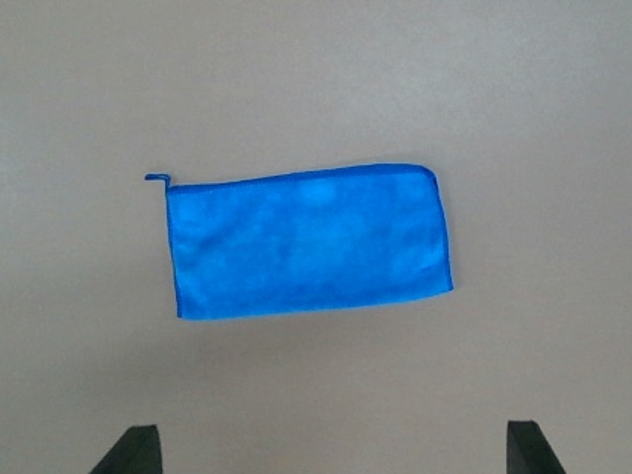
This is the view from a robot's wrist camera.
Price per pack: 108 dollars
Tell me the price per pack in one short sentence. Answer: The price per pack is 108 dollars.
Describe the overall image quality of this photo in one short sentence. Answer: The photo is evenly lit but slightly soft and grainy.
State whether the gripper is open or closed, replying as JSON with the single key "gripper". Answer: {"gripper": "open"}
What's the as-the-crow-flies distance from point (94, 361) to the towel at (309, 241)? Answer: 276 mm.
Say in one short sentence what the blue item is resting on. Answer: The blue item is resting on a plain grey surface.
